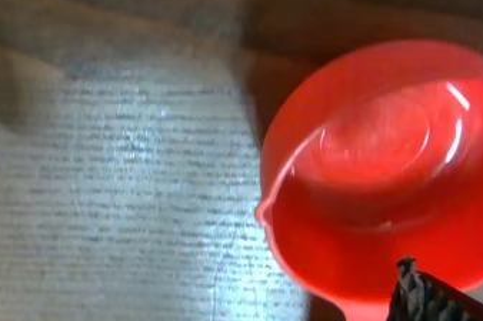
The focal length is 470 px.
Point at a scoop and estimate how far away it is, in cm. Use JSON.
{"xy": [425, 149], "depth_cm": 12.1}
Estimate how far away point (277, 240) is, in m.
0.106
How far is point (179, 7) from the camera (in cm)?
11.2
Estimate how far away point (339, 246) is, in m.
0.124
